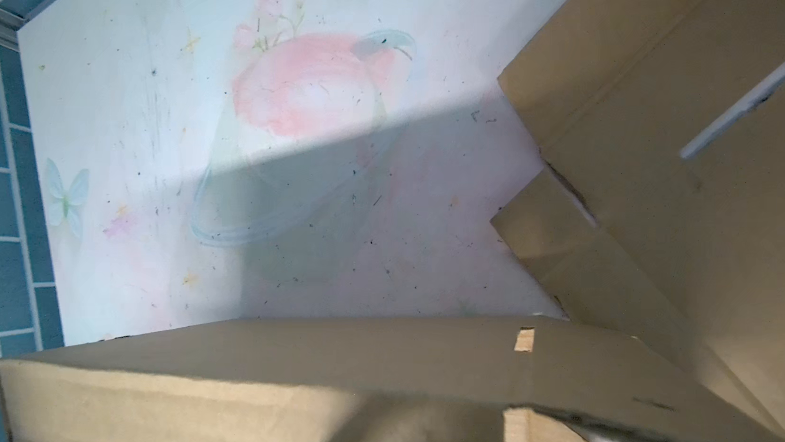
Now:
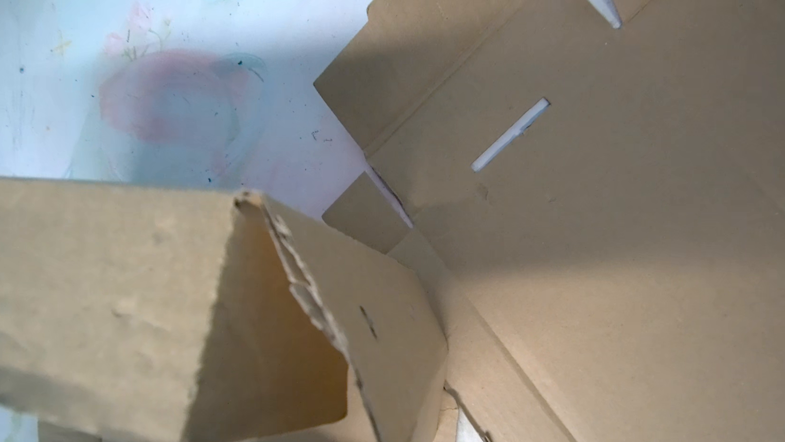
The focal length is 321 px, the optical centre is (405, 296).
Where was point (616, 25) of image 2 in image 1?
out of view
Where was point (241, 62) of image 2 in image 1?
[385, 41]
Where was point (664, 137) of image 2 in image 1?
out of view
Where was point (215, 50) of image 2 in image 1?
[354, 31]
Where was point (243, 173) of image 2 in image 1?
[391, 163]
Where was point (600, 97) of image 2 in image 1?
out of view
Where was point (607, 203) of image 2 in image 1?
out of view
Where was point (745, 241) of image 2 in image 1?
out of view
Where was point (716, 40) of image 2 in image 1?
out of view
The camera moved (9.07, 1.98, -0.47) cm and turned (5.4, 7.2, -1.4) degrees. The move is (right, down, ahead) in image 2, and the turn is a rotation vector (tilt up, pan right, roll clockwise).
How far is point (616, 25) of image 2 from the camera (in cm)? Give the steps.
In image 1: out of view, so can't triangulate
Depth by eye ≈ 18.9 cm
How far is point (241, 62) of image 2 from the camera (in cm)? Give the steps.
In image 1: (385, 41)
Lens distortion: small, but non-square pixels can throw off triangulation
Depth by eye ≈ 26.1 cm
